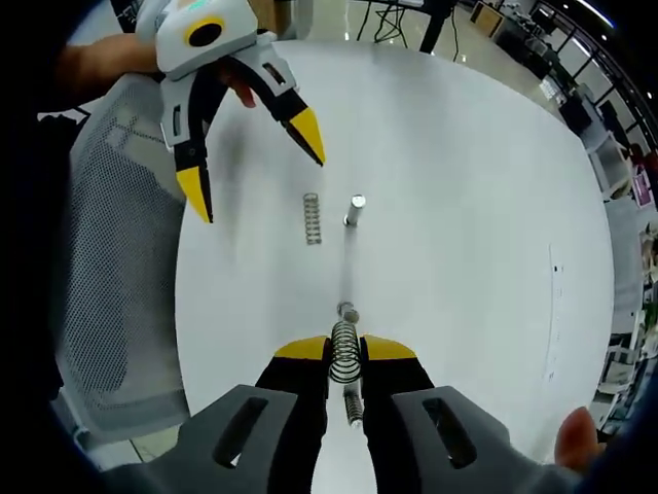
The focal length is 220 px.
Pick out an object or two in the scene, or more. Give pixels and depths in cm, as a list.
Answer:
- spring (345, 349): 11.7 cm

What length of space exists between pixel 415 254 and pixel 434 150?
5.88 inches

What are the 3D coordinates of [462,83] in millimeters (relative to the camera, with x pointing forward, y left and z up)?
(305, -261, 335)

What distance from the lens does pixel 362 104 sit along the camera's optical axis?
10.50 inches

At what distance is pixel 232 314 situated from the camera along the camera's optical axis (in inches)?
7.94

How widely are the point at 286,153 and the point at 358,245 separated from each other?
0.455ft

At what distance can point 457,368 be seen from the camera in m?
0.20

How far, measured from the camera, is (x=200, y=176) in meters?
0.14

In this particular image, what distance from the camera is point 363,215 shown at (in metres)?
0.23

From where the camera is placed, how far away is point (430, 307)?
21.3 cm

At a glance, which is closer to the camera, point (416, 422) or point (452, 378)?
point (416, 422)

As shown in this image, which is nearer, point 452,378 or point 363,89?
point 452,378

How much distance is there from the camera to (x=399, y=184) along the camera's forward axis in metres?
0.24

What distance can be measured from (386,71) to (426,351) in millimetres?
433

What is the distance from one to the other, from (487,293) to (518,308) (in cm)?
7.3

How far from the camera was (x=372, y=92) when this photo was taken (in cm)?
27.5

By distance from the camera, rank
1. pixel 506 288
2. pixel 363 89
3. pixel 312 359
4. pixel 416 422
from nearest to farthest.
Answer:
pixel 416 422
pixel 312 359
pixel 506 288
pixel 363 89

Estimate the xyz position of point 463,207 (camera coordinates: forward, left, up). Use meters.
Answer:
(0.241, -0.160, 0.047)
